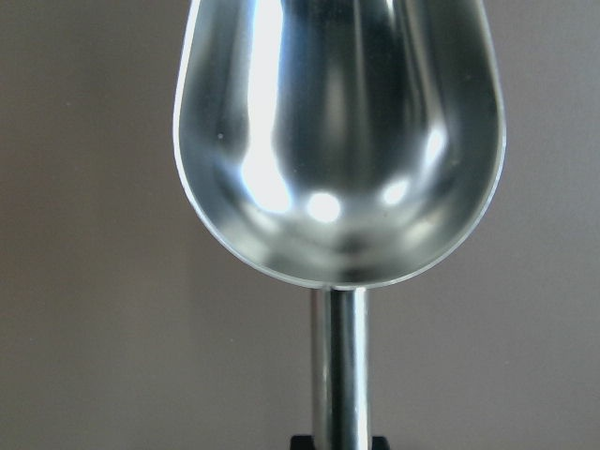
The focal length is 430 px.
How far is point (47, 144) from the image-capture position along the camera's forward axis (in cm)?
21.2

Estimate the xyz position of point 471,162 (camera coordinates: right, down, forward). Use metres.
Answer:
(0.049, -0.018, 0.125)

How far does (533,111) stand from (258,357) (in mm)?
185

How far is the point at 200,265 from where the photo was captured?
21.9cm

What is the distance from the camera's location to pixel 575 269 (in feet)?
0.722

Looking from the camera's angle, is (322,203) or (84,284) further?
(84,284)

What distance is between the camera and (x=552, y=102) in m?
0.210

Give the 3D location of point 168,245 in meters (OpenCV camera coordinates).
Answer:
(-0.067, 0.011, 0.218)

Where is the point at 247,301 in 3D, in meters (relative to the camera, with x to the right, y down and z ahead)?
(-0.027, 0.040, 0.221)

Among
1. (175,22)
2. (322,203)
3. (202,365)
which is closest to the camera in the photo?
(322,203)

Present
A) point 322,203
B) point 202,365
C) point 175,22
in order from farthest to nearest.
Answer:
point 202,365
point 175,22
point 322,203

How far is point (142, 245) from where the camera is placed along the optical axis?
0.218 meters

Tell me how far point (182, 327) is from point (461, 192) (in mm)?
158

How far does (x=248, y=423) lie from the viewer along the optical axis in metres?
0.230

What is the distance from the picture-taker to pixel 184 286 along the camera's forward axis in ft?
0.723

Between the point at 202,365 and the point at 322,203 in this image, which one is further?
the point at 202,365

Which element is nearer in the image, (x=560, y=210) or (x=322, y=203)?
(x=322, y=203)

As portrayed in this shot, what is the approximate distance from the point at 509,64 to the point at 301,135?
14.2cm

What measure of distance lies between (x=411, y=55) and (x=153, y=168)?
0.457 ft

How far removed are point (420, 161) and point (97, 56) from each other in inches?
6.60

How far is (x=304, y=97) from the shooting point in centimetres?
12.2

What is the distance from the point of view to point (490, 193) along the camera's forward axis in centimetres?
12.7

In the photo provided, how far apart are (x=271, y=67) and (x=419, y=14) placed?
1.76 inches
